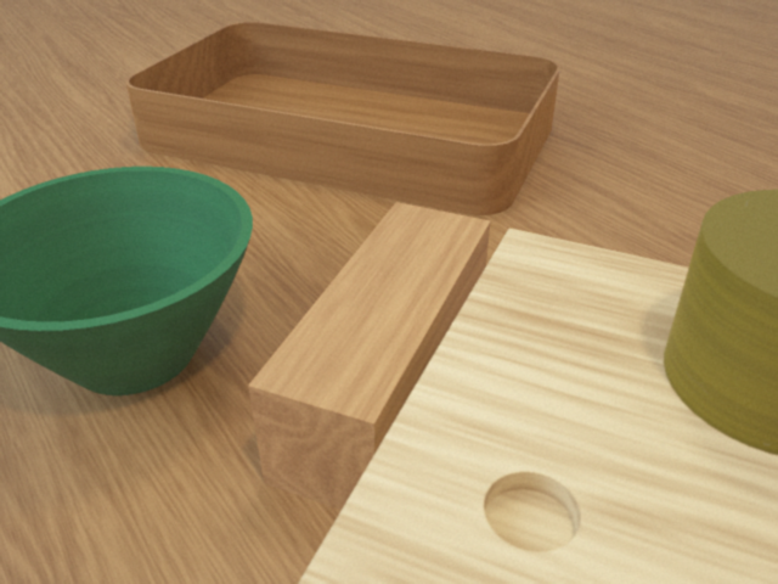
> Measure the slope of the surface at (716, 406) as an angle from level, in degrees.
90 deg
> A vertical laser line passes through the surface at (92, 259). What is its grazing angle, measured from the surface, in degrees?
29 deg
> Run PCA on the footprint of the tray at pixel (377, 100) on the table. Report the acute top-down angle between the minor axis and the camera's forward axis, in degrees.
22 deg
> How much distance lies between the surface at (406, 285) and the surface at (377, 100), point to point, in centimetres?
27 cm
